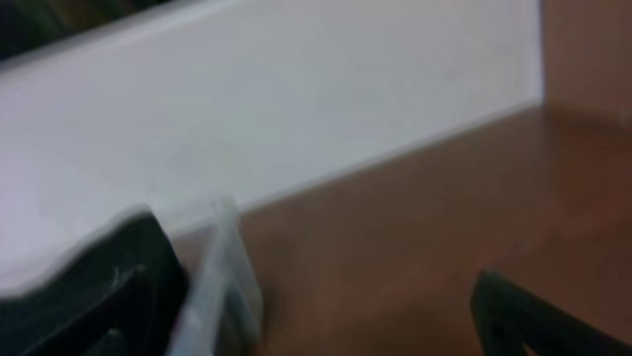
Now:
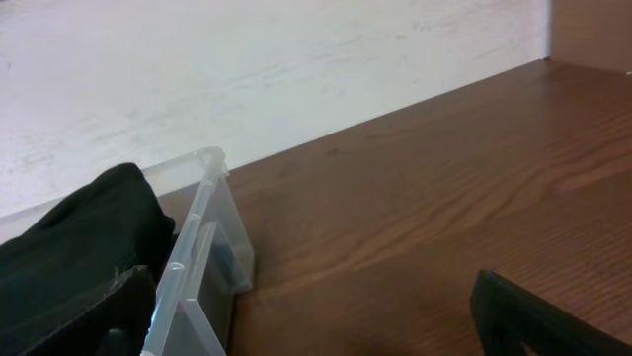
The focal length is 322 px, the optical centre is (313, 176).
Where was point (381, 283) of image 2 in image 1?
[390, 330]
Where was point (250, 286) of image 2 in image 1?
[259, 334]
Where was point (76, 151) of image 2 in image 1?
[92, 197]
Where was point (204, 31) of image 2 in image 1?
[216, 83]
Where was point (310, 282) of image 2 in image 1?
[319, 329]
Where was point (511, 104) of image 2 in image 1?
[510, 143]
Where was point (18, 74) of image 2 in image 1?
[44, 128]
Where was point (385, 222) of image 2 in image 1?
[392, 266]
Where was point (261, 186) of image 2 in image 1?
[269, 228]
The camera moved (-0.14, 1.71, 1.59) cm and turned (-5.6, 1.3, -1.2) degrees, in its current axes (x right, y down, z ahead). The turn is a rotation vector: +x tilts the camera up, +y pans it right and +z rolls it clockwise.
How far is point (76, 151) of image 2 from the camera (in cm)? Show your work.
In image 1: (92, 197)
Lens distortion: small
With the camera's turn undone = (92, 197) rotated by (5.6, -1.3, 1.2) degrees = (81, 161)
Shift in y = 161 − 151 = 10 px
Pixels from centre = 161 − 176 = -15 px
Depth = (focal length × move down − pixels from centre × move ahead) ÷ shift = (322 × 1.71 − (-15) × 1.59) ÷ 10 = (550.62 − (-23.85)) ÷ 10 = 574.47 ÷ 10 = 57.4 cm
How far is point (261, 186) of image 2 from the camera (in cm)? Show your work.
In image 1: (269, 228)
Lens distortion: small
With the camera's turn undone = (269, 228) rotated by (5.6, -1.3, 1.2) degrees = (261, 195)
Shift in y = 195 − 186 = 9 px, too small to triangulate
Depth by eye ≈ 53.2 cm
